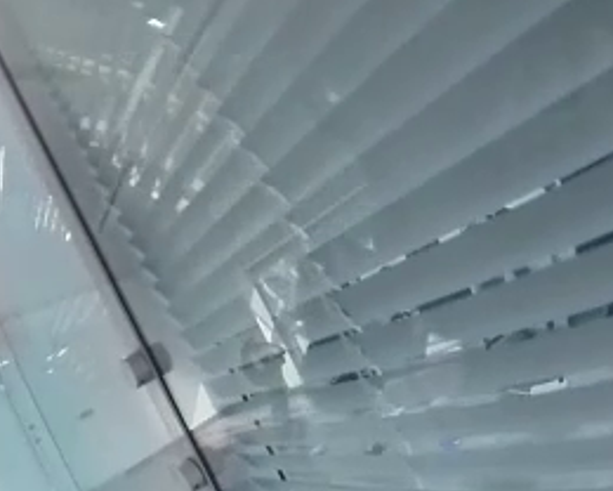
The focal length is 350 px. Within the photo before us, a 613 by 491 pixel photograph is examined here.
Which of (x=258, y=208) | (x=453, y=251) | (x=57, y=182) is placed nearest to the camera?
(x=453, y=251)

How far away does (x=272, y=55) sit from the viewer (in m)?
0.161

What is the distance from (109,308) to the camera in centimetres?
25.7

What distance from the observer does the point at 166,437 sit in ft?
0.805

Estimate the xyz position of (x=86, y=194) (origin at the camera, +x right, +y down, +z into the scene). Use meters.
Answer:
(-0.186, -0.055, 0.281)

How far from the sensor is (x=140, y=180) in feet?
0.819

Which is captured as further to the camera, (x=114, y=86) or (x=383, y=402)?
(x=114, y=86)

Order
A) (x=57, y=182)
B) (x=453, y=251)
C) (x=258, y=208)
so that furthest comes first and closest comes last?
(x=57, y=182), (x=258, y=208), (x=453, y=251)

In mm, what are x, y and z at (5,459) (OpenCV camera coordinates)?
(-3137, 2238, 2421)

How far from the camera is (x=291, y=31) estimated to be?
0.499 ft

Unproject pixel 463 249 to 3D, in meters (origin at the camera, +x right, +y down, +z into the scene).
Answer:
(0.055, 0.000, 0.136)

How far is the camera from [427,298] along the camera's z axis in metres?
0.147

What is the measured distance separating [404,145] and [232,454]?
0.243 m

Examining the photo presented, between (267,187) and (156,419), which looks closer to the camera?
(267,187)

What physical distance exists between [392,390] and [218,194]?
0.446ft

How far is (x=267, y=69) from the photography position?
16.5 centimetres

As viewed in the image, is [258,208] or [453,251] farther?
[258,208]

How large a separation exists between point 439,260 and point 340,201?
46 mm

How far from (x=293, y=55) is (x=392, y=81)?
0.044 m

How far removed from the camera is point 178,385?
0.258 m

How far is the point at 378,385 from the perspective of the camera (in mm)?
167

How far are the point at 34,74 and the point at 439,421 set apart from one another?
17.66 inches

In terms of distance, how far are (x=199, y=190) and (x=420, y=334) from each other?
14.3 centimetres
